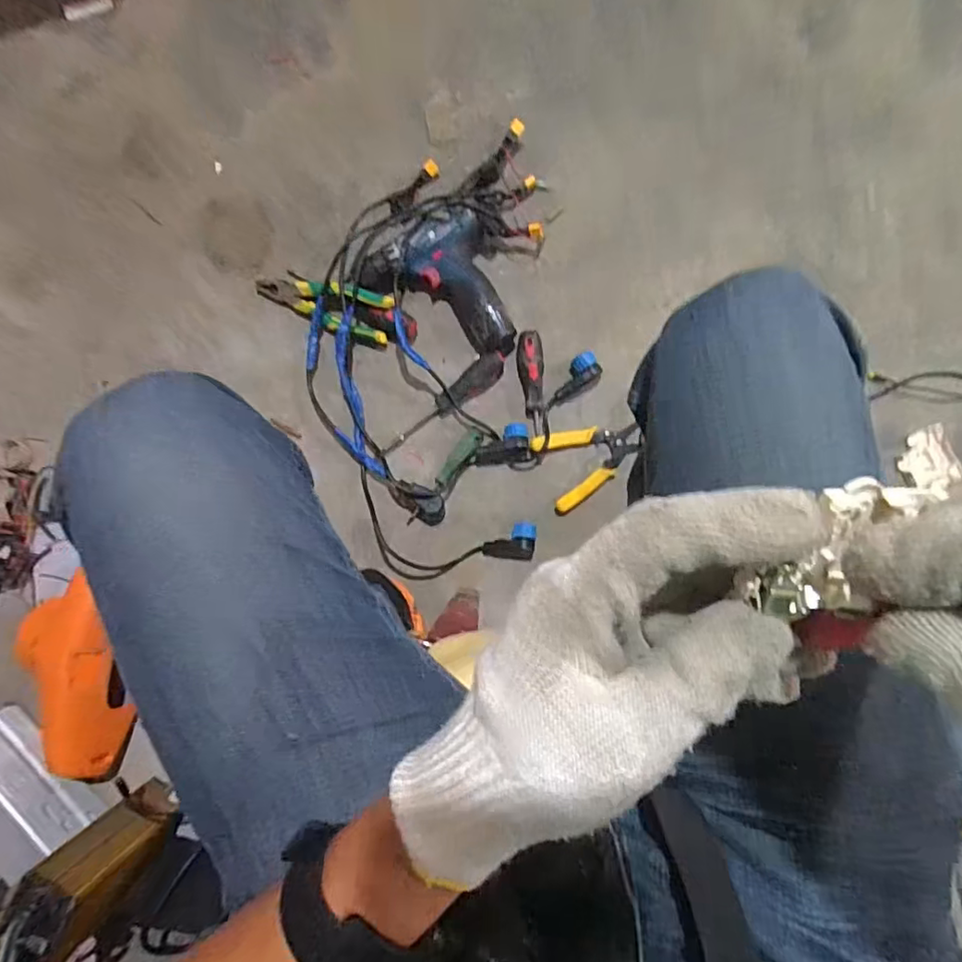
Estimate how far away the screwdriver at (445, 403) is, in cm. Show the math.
Edges: (392, 452), (498, 353)
Real span across the view ≈ 20.1 cm
Span in the image = √((498 - 392)² + (452 - 353)²) = 145 px
Focal length ≈ 590 px
Depth = focal length · real span / span in the image = 590 · 20.1 / 145 = 81.8 cm
